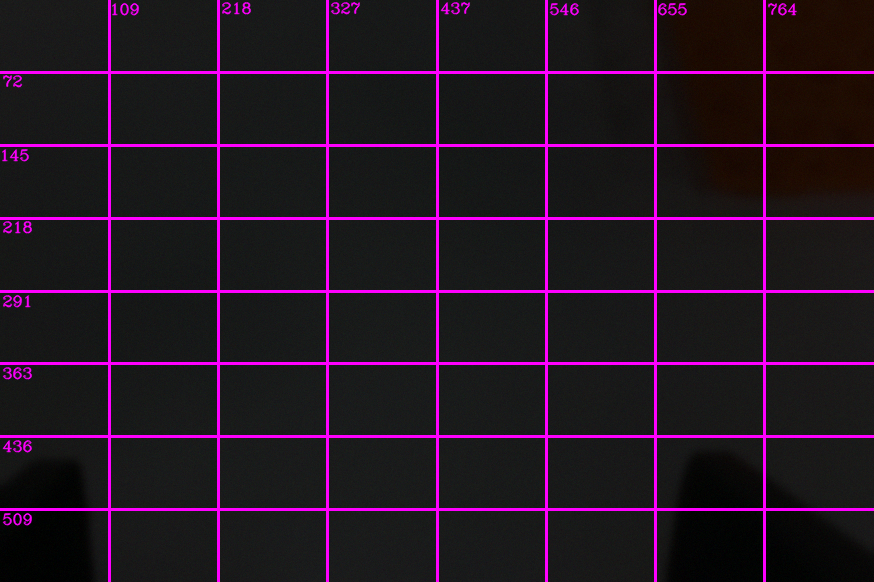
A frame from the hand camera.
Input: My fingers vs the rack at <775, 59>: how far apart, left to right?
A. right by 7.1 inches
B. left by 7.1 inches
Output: A. right by 7.1 inches
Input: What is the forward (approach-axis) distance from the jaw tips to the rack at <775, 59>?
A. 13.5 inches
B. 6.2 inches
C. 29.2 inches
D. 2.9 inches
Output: A. 13.5 inches
